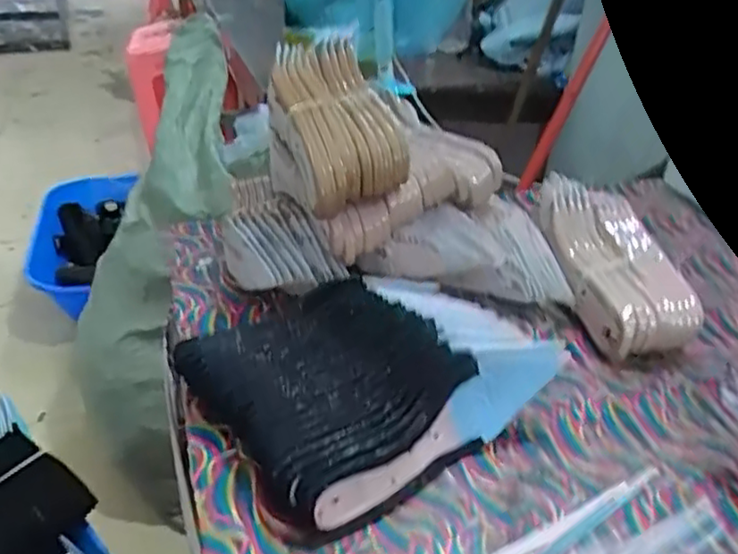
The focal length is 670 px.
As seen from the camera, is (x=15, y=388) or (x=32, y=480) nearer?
(x=32, y=480)

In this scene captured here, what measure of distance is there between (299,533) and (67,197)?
6.384 feet

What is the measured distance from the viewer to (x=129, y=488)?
1221 millimetres

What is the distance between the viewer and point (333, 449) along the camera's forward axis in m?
0.473

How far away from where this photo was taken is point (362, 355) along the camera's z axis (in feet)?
1.744

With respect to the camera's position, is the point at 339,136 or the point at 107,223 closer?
the point at 339,136

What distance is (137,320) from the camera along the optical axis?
1.147 metres

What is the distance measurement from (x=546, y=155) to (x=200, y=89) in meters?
0.763

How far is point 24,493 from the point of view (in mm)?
1013

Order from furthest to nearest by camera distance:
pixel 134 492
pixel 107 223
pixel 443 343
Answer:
pixel 107 223, pixel 134 492, pixel 443 343

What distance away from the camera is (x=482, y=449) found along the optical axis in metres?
0.535

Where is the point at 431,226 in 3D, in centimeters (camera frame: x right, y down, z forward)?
(6.3, -5.1, 68.1)

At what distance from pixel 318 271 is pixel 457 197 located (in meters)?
0.163

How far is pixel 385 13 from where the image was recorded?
1265 mm

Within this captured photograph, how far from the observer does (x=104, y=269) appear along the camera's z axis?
4.441ft

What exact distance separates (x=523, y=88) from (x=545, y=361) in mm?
987

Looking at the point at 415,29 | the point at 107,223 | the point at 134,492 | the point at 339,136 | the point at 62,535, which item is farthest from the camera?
the point at 107,223

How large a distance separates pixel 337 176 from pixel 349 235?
2.65 inches

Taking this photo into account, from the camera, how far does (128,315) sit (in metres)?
1.173

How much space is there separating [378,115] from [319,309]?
0.189 m

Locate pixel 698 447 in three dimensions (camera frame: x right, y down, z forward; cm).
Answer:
(27.3, 14.1, 56.0)

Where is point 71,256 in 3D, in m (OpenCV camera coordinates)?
(-0.814, -0.058, 1.846)

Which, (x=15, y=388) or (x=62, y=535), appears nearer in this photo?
(x=62, y=535)
